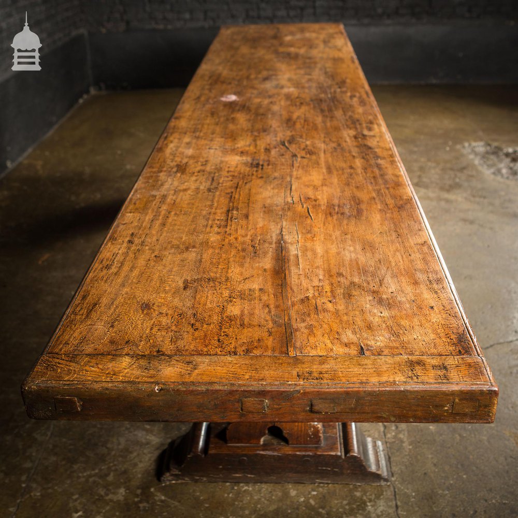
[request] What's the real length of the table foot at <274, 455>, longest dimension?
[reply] approx. 0.60 m
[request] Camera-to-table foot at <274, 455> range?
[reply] approx. 2.34 m
